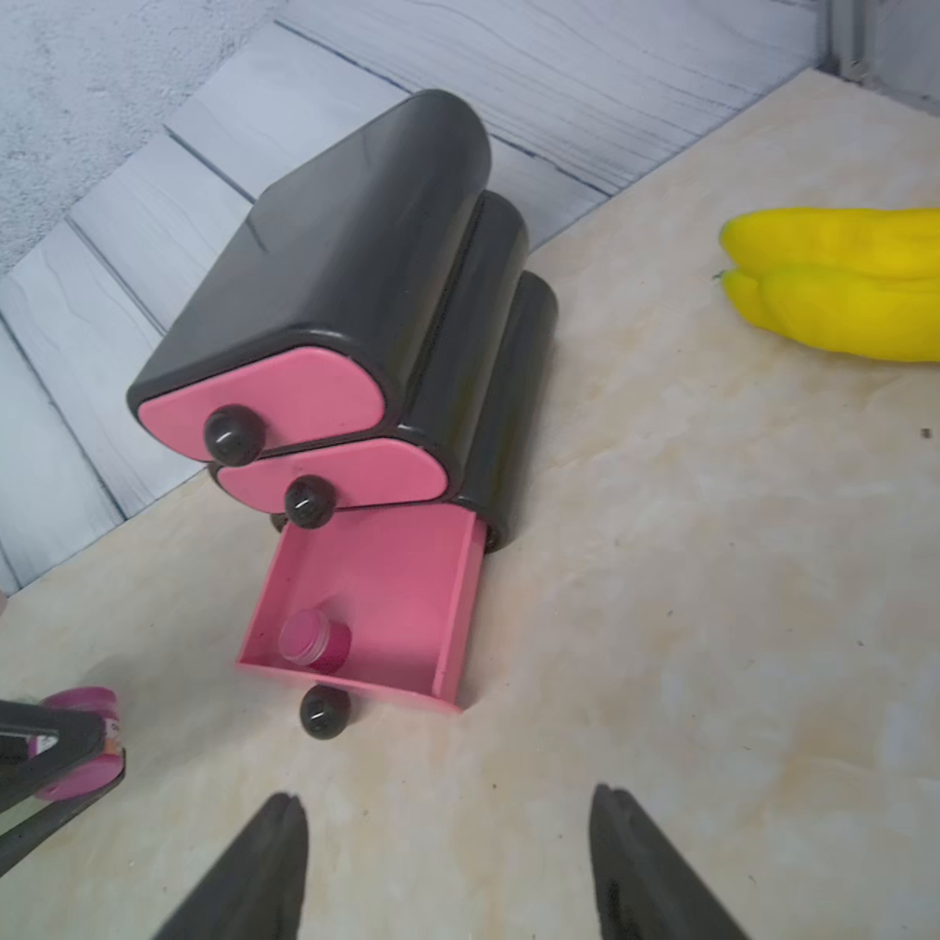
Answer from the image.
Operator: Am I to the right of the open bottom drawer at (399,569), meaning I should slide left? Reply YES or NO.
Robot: YES
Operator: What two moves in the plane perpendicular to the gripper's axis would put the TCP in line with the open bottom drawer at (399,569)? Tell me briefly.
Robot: Go 3.6 cm left and 10.8 cm down.
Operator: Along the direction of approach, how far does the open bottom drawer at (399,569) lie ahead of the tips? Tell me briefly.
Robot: Roughly 22.8 cm ahead of the tips.
